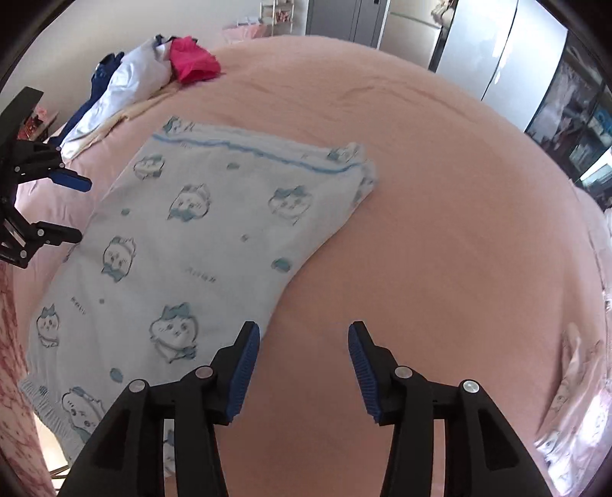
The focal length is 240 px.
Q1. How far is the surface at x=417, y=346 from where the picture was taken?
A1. Close to 14.2 centimetres.

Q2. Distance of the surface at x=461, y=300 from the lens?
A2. The surface at x=461, y=300 sits about 16.0 centimetres away.

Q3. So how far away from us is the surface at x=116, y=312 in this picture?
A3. Looks like 12.9 centimetres.

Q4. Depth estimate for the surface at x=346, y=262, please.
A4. About 17.1 centimetres from the camera.

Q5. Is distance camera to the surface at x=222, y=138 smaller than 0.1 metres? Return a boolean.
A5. false

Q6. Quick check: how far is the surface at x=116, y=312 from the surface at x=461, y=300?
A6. Looks like 26.8 centimetres.

